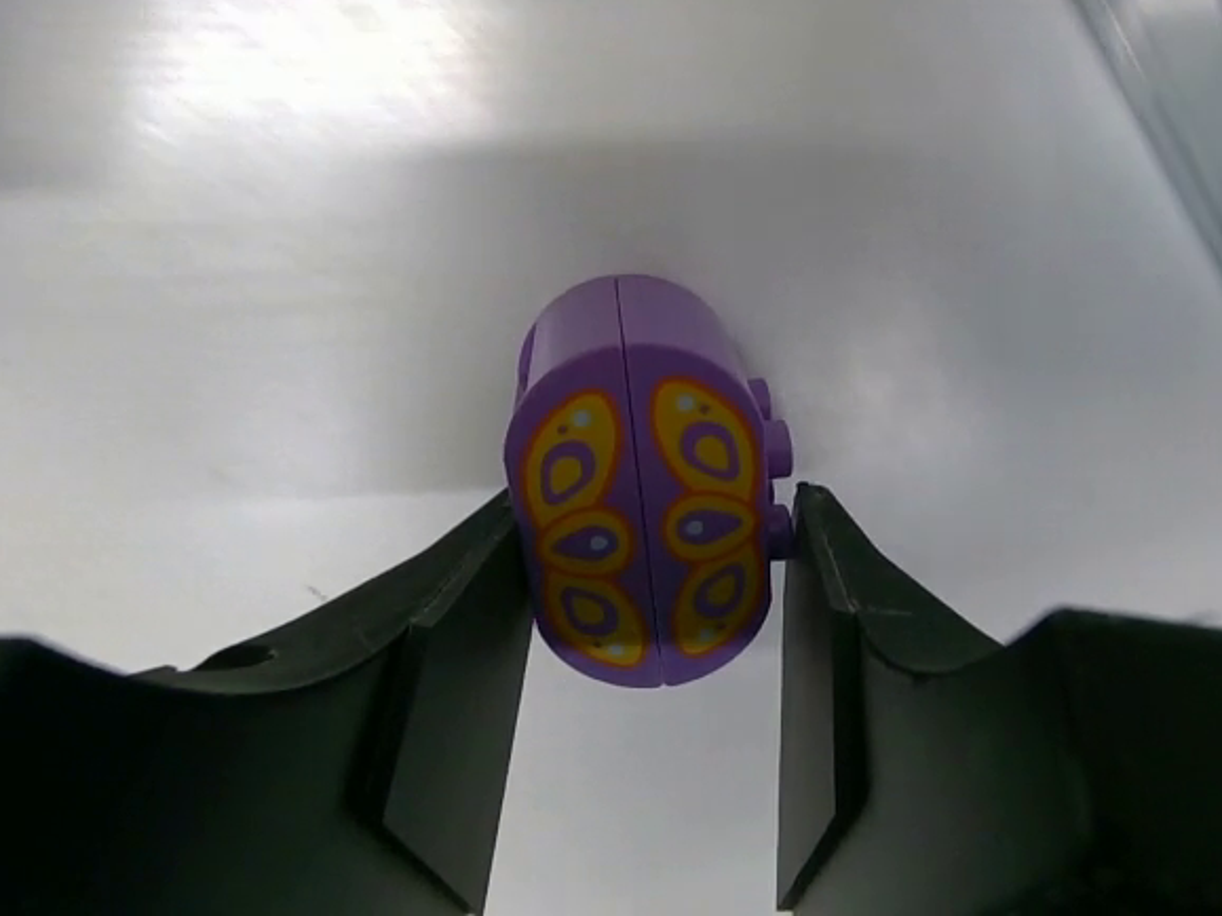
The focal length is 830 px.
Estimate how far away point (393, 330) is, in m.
0.140
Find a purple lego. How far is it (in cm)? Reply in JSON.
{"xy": [646, 456], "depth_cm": 11.6}
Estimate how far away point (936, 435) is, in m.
0.160
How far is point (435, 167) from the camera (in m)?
0.129
